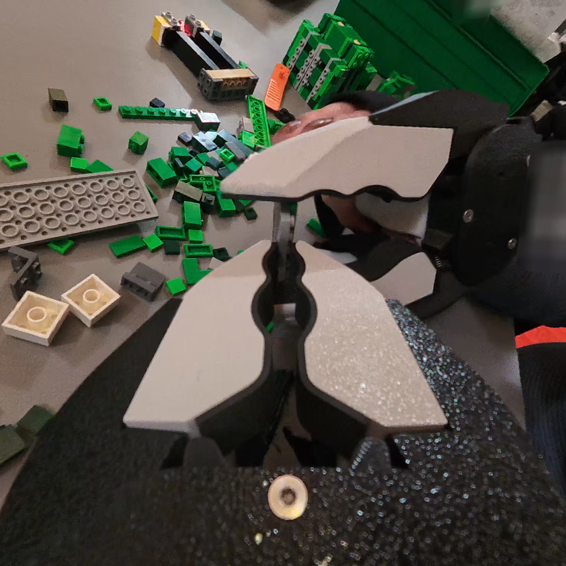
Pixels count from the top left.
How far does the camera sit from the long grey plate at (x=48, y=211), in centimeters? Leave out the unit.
15.8
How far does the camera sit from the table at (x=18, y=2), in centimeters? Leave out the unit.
21.6
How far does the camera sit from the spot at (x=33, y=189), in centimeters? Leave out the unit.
15.8
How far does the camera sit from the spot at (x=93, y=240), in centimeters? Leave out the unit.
16.9
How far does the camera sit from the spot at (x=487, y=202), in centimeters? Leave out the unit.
14.6
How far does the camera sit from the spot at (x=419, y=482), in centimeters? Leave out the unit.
5.3
